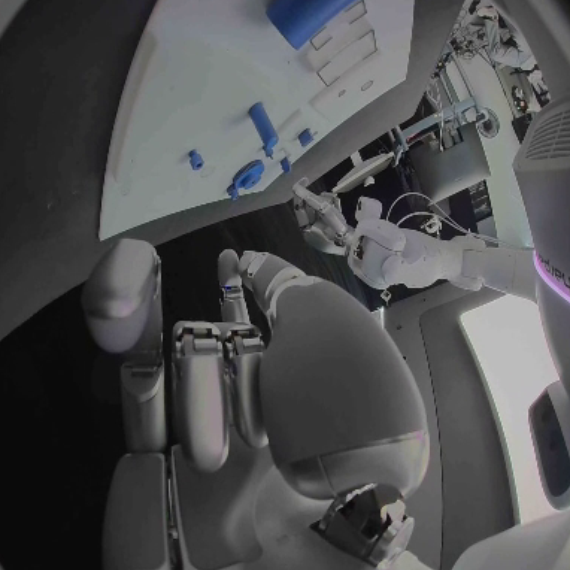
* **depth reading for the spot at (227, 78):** 4.6 inches
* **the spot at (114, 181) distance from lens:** 5.3 inches
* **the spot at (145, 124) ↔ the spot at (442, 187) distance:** 67.4 inches
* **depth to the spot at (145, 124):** 4.0 inches
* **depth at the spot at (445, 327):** 78.5 inches
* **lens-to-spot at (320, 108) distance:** 9.7 inches
